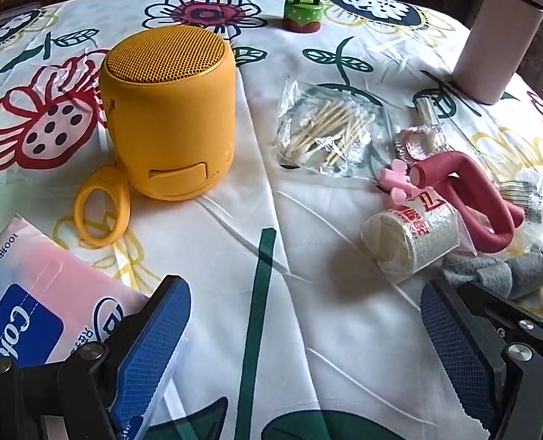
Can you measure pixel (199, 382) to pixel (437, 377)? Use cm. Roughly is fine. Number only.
11
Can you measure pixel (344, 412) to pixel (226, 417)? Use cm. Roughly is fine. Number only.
5
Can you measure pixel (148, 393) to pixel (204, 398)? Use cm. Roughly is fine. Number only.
6
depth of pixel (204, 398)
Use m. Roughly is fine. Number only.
0.14
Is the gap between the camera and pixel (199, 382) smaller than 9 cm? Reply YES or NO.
NO.
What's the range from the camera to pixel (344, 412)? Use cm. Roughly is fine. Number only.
14
